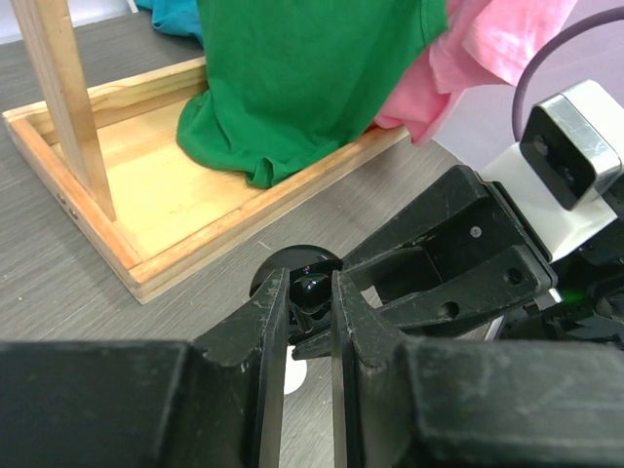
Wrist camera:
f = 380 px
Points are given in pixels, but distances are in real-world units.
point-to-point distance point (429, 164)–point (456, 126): 0.117 meters
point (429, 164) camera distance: 0.612 meters
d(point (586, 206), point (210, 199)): 0.368 meters
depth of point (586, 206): 0.171 meters
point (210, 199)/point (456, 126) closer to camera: Point (210, 199)
